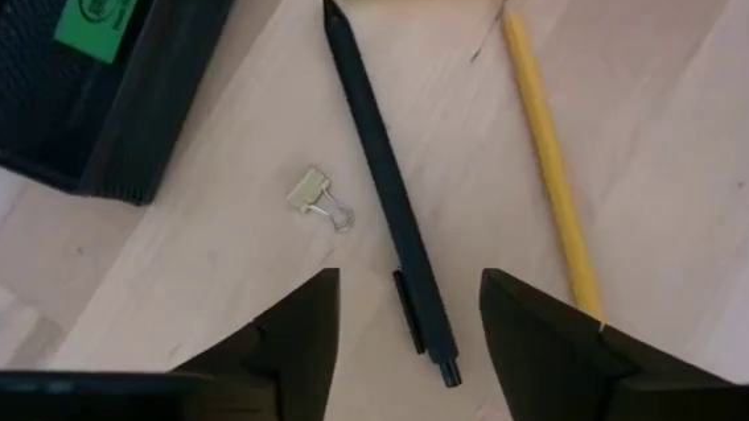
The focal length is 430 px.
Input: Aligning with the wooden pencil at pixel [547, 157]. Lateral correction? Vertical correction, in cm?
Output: 5.5 cm right, 2.3 cm up
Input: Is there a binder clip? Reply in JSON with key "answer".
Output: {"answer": "yes"}
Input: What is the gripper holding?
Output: The gripper is open and isn't holding anything.
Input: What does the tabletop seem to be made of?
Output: Light-coloured wood
